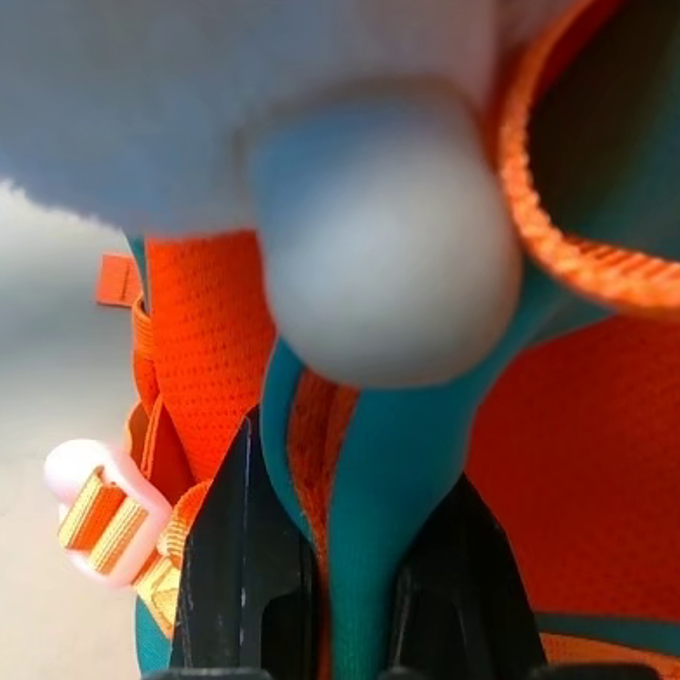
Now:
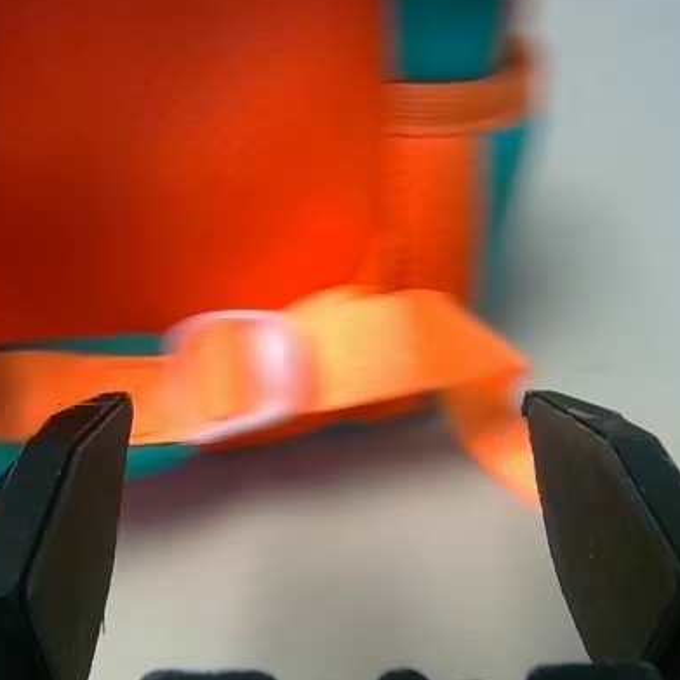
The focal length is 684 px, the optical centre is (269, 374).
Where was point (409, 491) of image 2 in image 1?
out of view
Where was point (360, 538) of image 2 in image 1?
out of view
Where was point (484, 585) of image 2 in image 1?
out of view
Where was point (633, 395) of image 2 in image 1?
out of view
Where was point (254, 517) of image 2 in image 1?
out of view
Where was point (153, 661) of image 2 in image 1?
out of view
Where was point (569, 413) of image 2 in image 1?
on the gripper
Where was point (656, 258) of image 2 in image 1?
out of view
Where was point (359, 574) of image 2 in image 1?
out of view
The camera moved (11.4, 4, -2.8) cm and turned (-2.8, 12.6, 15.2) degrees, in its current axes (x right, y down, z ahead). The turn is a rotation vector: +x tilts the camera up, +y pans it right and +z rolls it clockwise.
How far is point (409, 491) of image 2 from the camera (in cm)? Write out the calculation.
In image 1: out of view, so can't triangulate
Estimated depth ≈ 22.0 cm
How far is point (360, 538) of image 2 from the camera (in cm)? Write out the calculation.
In image 1: out of view, so can't triangulate
Estimated depth ≈ 21.2 cm
